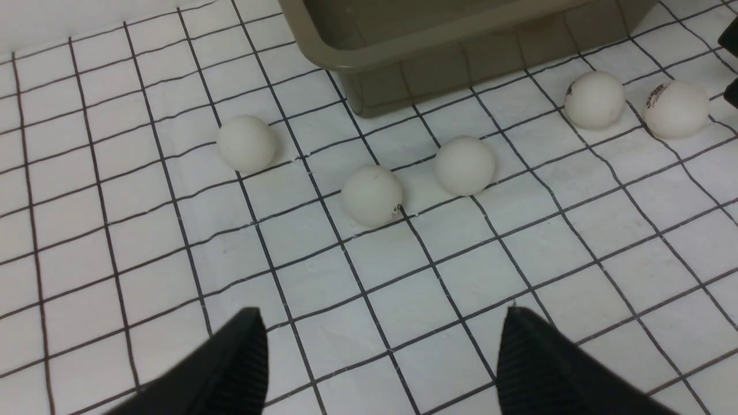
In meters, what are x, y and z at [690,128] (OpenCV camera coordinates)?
(0.226, -0.061, 0.370)

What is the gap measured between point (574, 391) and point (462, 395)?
0.230m

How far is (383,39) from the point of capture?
0.440 meters

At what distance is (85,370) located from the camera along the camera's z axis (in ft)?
1.026

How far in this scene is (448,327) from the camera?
317mm

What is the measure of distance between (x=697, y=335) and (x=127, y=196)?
1.257 ft

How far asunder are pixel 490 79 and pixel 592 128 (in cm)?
8.6

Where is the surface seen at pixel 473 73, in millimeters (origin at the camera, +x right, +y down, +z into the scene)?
(76, -106, 391)

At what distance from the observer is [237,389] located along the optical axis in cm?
9.7

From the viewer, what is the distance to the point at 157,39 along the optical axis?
1.495 feet

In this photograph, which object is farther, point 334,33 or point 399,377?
point 334,33

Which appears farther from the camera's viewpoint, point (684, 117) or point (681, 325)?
point (684, 117)

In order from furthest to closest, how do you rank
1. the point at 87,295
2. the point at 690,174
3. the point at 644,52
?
the point at 644,52 > the point at 690,174 > the point at 87,295

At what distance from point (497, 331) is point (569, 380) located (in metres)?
0.239

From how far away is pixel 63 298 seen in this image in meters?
0.337

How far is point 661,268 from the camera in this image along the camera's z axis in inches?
13.01

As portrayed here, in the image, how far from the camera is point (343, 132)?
1.300 ft

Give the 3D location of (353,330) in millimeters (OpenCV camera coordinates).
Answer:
(-11, 71, 318)

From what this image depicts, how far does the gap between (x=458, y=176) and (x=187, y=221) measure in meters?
0.189

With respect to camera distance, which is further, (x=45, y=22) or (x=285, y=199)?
(x=45, y=22)

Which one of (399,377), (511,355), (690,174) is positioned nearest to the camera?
(511,355)

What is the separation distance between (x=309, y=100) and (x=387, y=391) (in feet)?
0.760

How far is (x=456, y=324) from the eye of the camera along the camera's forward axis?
1.042 ft
